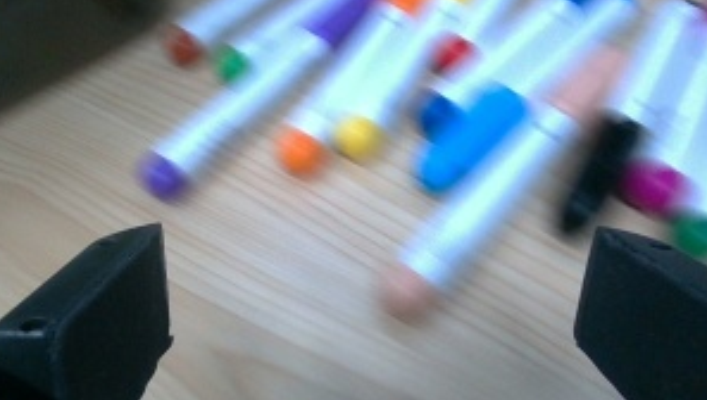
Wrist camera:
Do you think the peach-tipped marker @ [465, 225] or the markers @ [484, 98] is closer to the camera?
peach-tipped marker
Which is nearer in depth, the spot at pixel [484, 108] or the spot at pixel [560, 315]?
spot at pixel [560, 315]
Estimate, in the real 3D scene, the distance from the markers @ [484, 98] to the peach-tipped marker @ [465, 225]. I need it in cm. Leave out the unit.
5.4
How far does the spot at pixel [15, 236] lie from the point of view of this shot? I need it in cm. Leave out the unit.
16.6
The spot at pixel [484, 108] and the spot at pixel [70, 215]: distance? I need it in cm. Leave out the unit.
14.6
